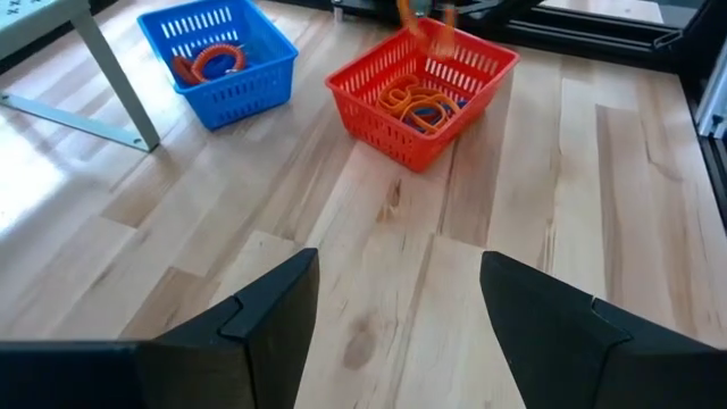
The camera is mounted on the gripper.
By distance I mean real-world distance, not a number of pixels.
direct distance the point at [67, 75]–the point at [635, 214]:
59.2 cm.
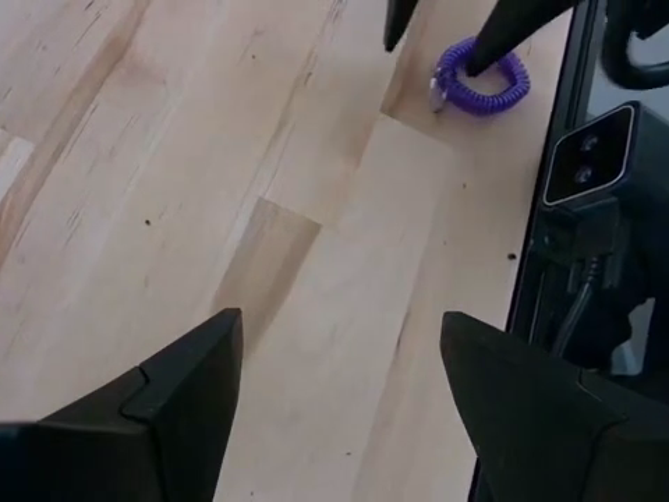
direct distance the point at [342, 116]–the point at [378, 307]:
9.6 cm.
